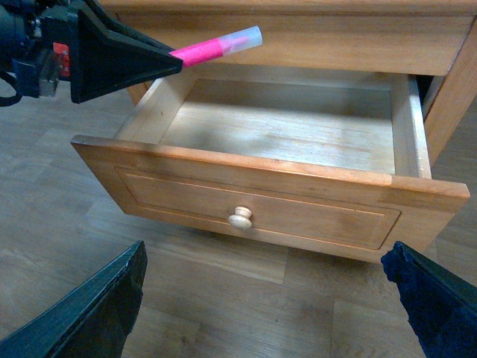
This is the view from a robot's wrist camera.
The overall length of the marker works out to 7.0 cm.
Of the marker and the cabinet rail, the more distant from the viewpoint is the cabinet rail.
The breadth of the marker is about 1.5 cm.
